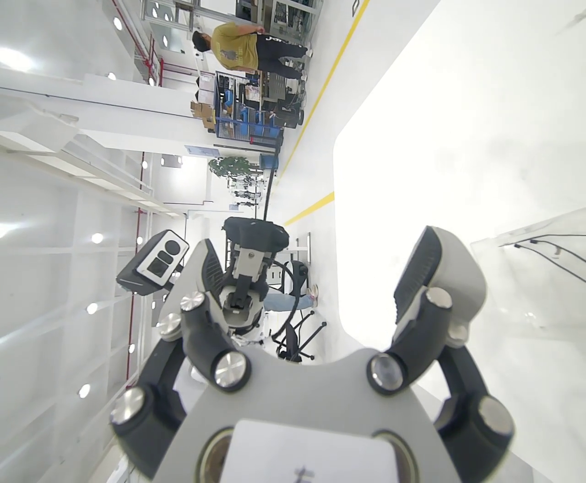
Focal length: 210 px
Input: The point at 409,104 or the point at 298,208, farther from camera? Answer in a sentence.
Output: I'd go with the point at 298,208.
Input: is the point at 502,416 closer than 110 mm to the camera
Output: Yes.
Input: Estimate the true distance between the point at 409,104 and the point at 298,208. Answer in a sentence.
Output: My estimate is 3268 mm.
Input: Is the point at 252,19 farther from the camera than the point at 162,357?
Output: Yes.
